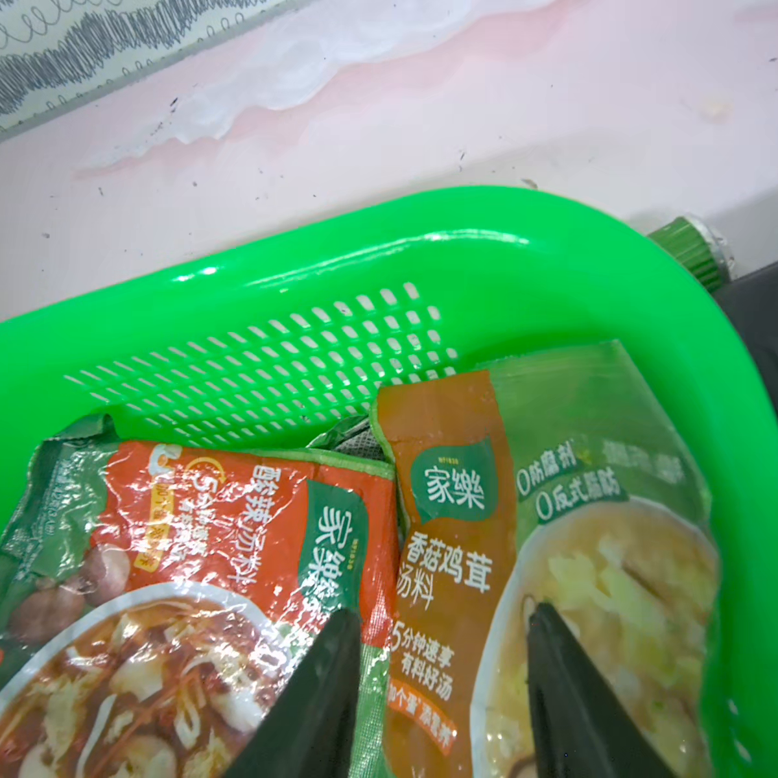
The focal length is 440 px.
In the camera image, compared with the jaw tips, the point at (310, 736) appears lower.
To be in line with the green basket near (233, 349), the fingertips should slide 6.9cm to the left.
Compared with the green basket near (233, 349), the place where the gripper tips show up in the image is lower.
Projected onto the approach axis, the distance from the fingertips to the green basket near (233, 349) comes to 7.1cm.
